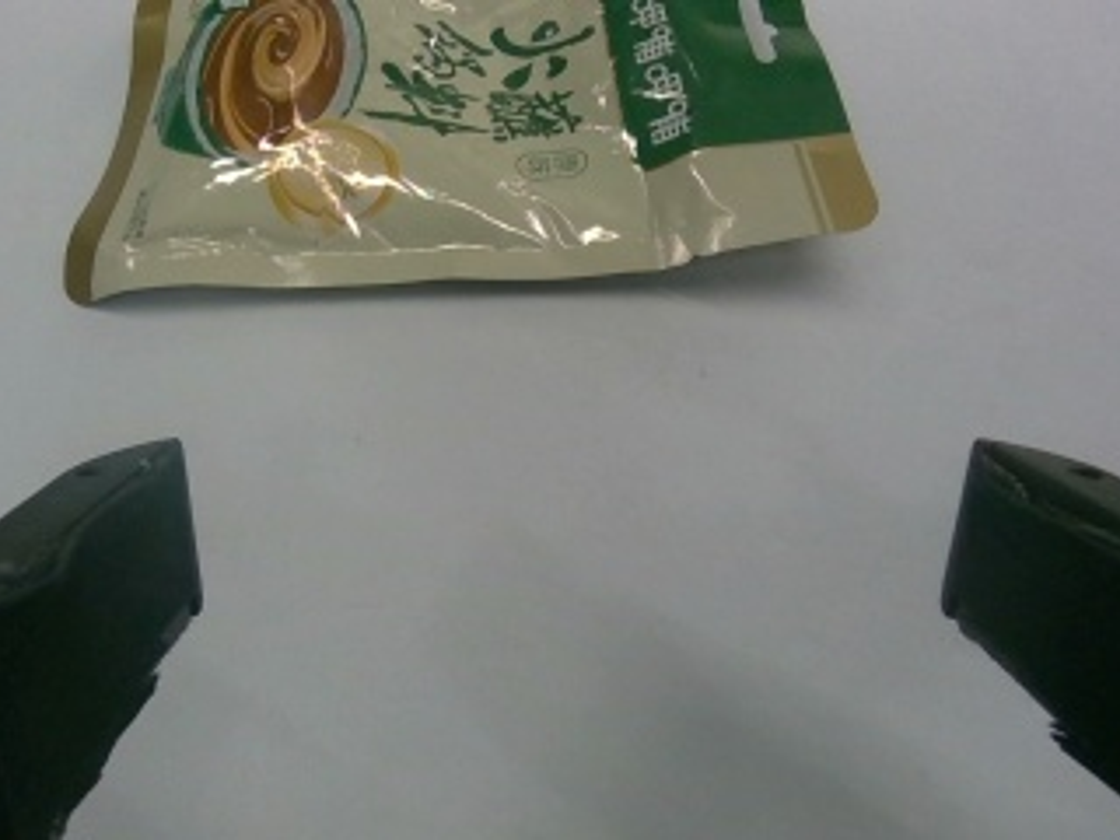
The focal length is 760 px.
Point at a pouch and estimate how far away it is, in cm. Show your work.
Location: (463, 145)
Endpoints: (113, 152), (844, 115)
Size in the image = √((844 − 113)² + (152 − 115)²) = 732 px
True size ≈ 17.5 cm
Distance from the camera = focal length × true size ÷ size in the image = 760 × 17.5 ÷ 732 = 18.2 cm
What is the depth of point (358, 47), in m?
0.190
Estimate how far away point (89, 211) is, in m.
0.185
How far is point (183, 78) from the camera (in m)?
0.191
